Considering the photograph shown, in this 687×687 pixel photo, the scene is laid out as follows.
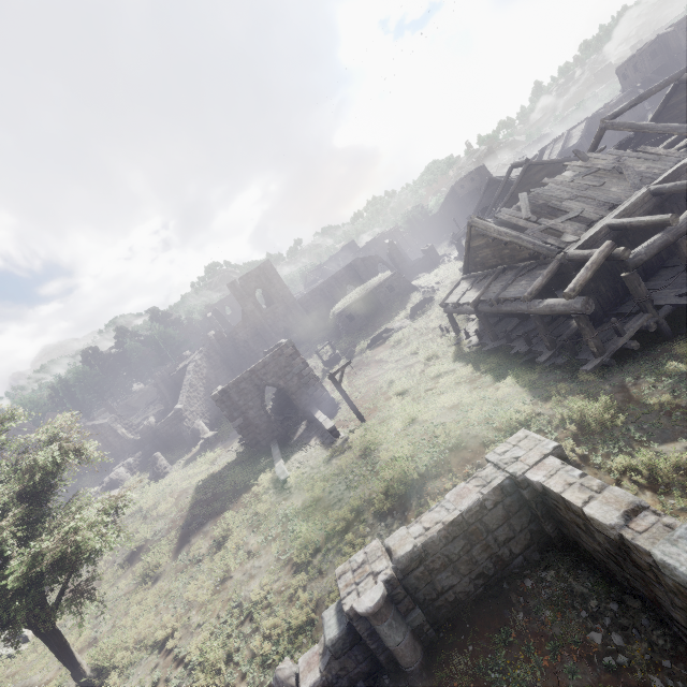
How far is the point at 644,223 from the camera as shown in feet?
43.0

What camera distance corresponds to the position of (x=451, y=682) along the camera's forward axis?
6848 mm

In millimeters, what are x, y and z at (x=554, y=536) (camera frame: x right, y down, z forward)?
(4869, 4448, 7930)

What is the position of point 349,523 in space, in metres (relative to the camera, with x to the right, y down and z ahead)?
(0.21, 6.42, 12.27)

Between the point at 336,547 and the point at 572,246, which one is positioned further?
the point at 572,246

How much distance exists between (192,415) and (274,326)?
14.1 meters

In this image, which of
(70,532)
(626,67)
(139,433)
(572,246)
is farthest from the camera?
(626,67)

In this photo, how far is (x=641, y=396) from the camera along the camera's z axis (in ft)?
34.1

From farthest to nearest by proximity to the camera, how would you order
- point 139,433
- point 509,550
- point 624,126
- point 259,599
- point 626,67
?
point 626,67
point 139,433
point 624,126
point 259,599
point 509,550

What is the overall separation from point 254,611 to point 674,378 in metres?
14.8

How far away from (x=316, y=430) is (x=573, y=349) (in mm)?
13880

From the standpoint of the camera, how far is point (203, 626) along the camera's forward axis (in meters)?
11.5

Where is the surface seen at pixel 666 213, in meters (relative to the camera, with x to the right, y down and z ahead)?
(13.66, -5.52, 14.55)

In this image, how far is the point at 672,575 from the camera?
4.86 meters

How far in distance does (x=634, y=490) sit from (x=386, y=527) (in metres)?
6.86

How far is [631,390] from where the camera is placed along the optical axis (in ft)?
35.3

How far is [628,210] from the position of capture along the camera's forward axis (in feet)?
47.6

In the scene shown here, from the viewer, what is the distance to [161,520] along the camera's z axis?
63.0 feet

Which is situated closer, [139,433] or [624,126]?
[624,126]

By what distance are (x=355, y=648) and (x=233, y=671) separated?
14.2 ft

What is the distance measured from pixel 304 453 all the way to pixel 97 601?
955 cm

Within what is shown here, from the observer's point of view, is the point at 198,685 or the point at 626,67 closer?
the point at 198,685

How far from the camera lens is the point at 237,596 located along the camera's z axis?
1182cm
